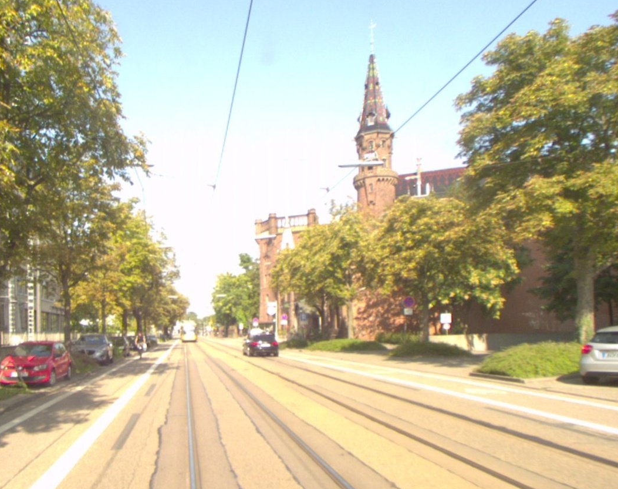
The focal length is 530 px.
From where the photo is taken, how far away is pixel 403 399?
12568 millimetres

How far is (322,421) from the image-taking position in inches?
372

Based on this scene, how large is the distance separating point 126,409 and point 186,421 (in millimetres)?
2084

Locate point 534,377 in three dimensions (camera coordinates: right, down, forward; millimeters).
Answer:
(5803, 3665, 15740)

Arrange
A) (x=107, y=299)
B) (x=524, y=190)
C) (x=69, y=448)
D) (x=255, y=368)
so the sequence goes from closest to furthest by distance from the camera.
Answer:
(x=69, y=448)
(x=524, y=190)
(x=255, y=368)
(x=107, y=299)

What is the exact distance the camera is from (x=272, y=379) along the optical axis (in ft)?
56.3

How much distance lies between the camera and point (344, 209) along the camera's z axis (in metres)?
43.9

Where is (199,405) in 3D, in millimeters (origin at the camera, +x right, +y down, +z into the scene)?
(-2344, 3377, 10782)

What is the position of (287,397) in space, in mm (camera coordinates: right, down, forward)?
(-592, 3680, 12738)

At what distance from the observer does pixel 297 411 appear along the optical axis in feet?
34.5

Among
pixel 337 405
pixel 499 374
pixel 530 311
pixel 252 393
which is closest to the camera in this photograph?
pixel 337 405

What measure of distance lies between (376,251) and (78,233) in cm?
1559

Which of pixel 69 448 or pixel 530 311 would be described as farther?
pixel 530 311

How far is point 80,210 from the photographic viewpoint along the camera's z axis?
20.0 metres

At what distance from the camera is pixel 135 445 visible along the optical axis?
23.5 ft

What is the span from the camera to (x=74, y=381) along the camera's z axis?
17.6 m

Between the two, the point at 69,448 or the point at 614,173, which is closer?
the point at 69,448

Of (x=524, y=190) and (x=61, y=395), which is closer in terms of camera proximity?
(x=61, y=395)

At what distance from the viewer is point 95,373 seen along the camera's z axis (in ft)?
68.5

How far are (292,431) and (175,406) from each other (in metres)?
3.52

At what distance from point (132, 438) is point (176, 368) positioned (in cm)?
1542

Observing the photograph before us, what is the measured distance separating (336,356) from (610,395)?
2038 centimetres

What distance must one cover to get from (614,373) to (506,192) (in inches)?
323
